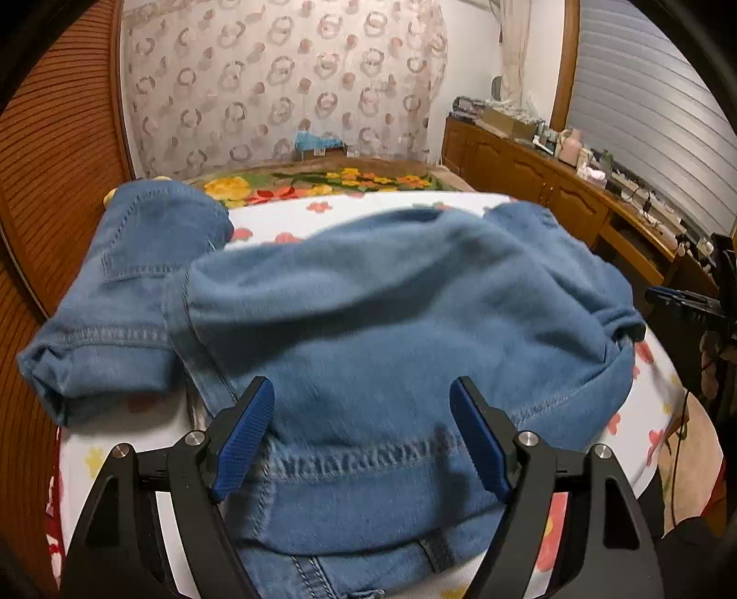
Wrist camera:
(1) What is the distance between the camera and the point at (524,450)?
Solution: 66mm
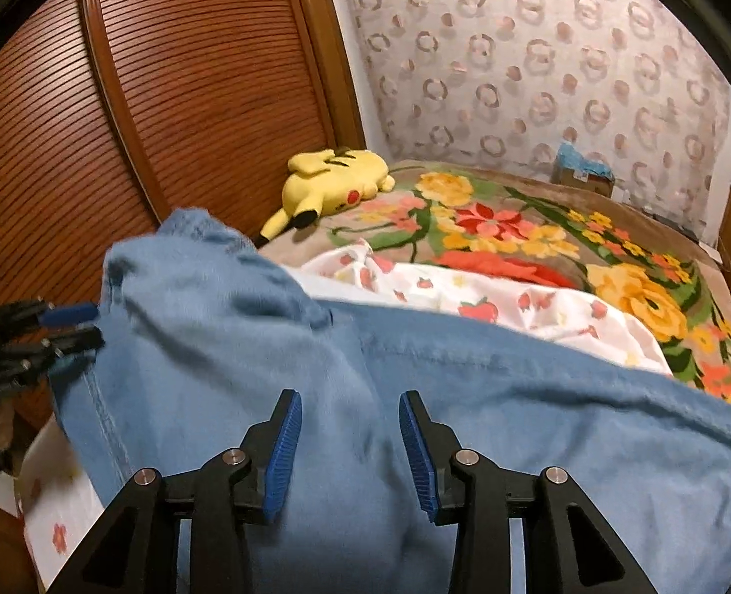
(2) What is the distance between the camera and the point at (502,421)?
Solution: 148mm
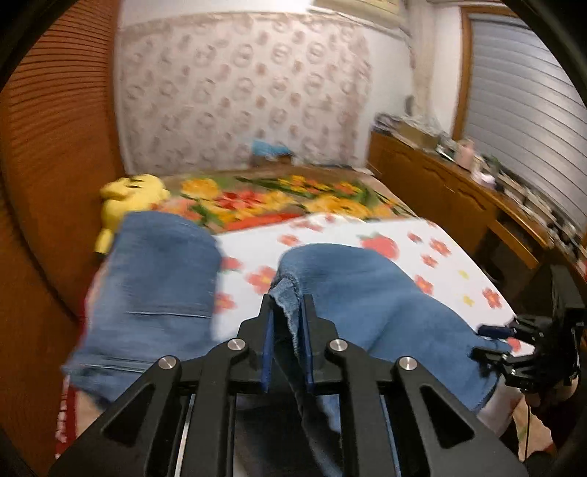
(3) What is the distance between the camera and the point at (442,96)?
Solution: 1329mm
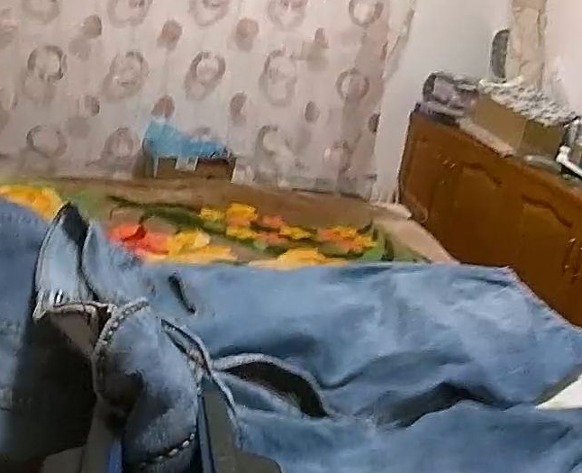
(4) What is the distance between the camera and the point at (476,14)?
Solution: 2385mm
